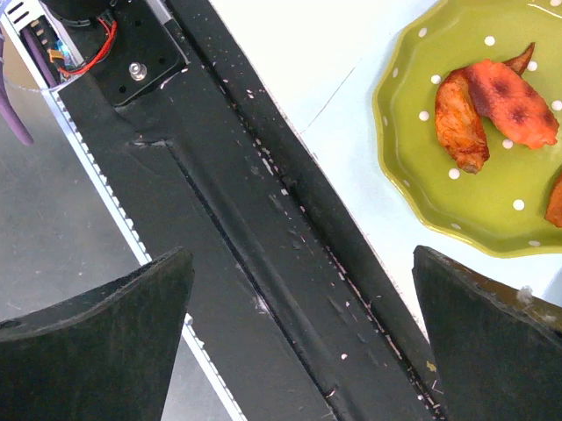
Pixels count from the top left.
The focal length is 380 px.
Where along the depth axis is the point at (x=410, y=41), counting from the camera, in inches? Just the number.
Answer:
10.4
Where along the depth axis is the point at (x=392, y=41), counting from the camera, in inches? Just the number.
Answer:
11.3
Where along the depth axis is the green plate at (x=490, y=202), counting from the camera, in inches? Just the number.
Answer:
10.1
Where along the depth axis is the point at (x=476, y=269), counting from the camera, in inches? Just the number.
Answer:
10.4
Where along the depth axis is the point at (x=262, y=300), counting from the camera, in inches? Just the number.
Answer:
11.2
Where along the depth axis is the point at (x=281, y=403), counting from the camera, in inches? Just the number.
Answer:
10.9
